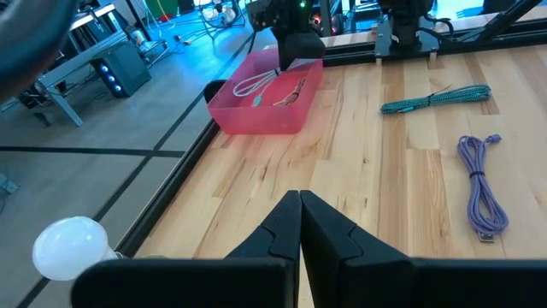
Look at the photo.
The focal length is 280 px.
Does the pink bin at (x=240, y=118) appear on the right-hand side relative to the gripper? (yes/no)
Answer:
no
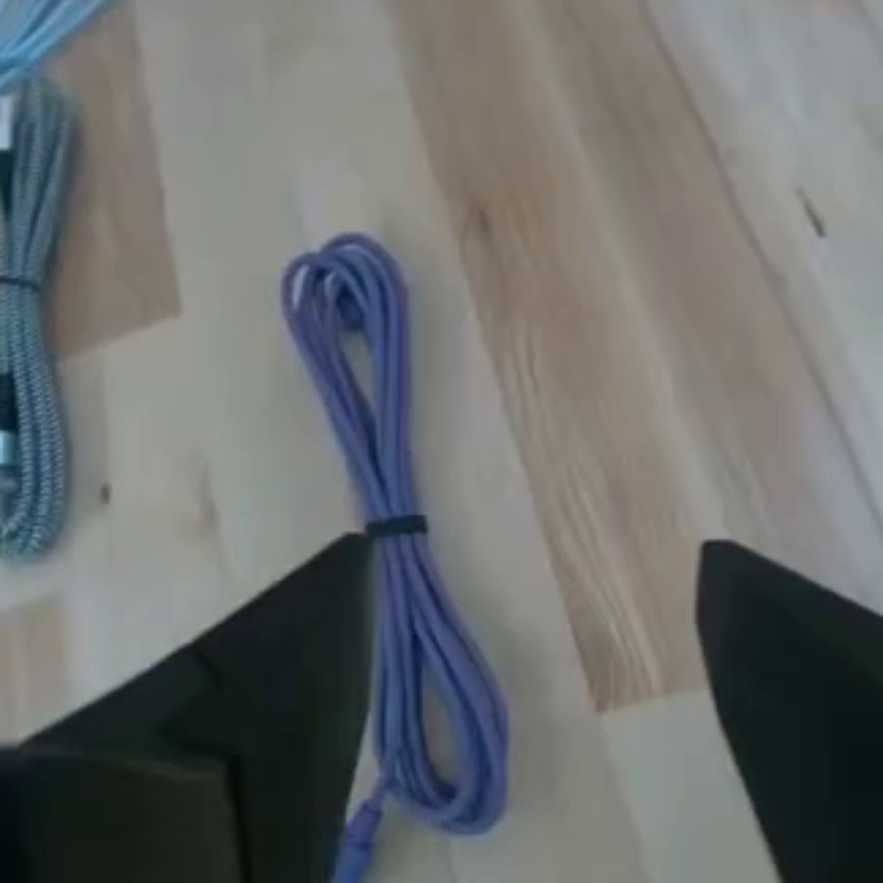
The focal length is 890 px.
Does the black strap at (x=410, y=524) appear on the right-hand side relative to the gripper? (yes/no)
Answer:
no
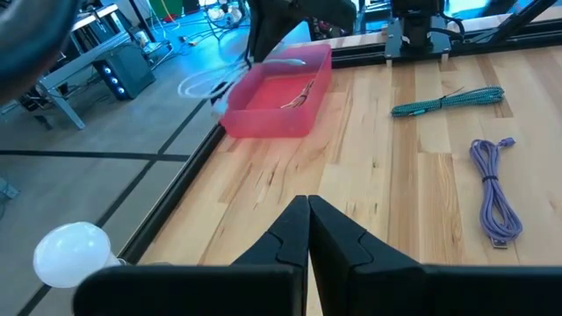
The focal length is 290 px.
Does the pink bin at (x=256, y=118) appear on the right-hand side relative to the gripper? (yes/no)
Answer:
no
